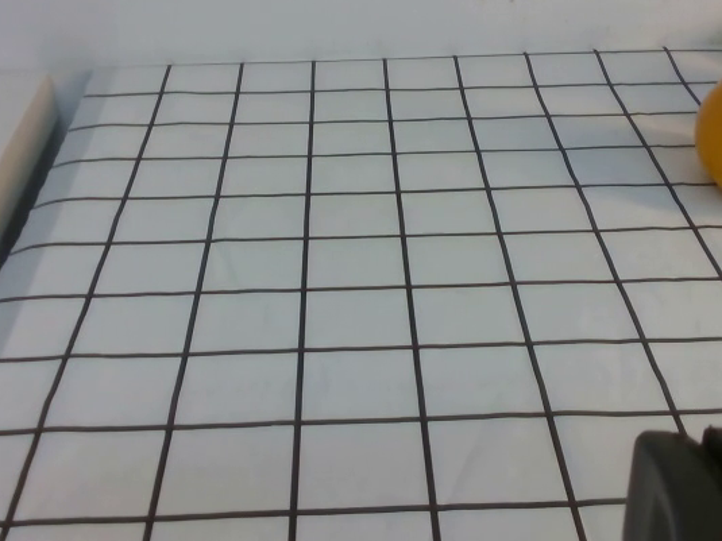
Question: Is the camera closer to the point at (684, 491) than to the point at (7, 162)? Answer yes or no.
Answer: yes

Question: From this vantage point, how far off is the point at (486, 180) in cm? Tell me briefly.
Answer: Roughly 46.2 centimeters from the viewpoint.

Question: Tell me how far it is between the point at (285, 103) and the point at (132, 382). Use cm. Tell me briefly.
Answer: About 24.9 centimeters.

Question: Between the point at (285, 103) and the point at (585, 209), which is further from where the shot was taken? Answer in a sentence.
Answer: The point at (285, 103) lies farther out.

